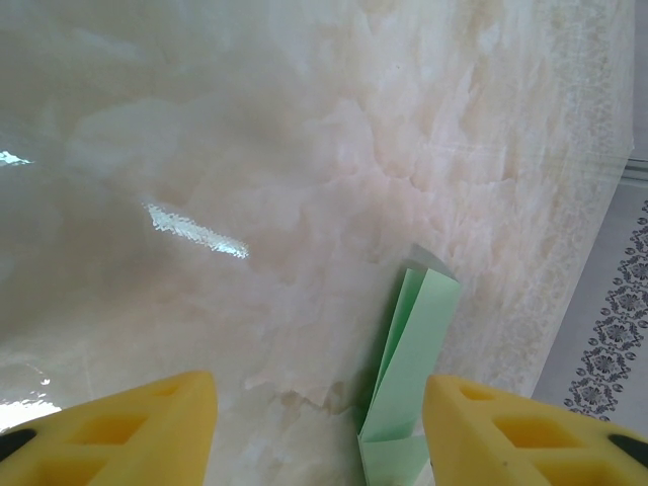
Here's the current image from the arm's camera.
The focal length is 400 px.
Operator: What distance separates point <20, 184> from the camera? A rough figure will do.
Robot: 3 inches
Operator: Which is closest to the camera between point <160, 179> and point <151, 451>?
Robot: point <151, 451>
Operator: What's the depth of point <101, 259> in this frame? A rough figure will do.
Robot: 4 inches
